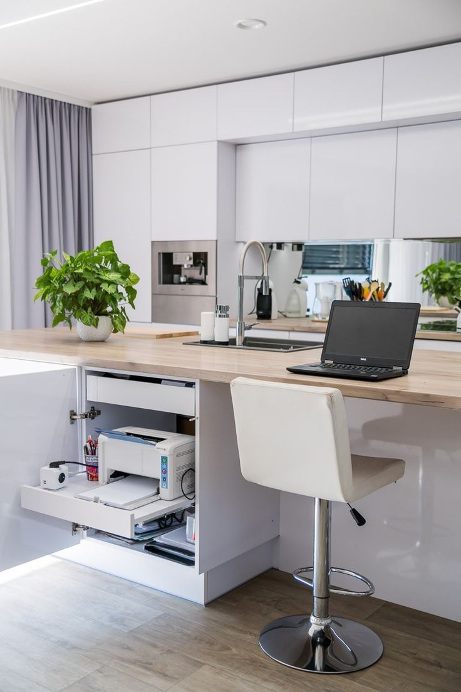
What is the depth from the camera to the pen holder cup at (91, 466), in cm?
262.3
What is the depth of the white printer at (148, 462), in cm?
240.2
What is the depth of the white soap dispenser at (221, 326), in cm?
291.2
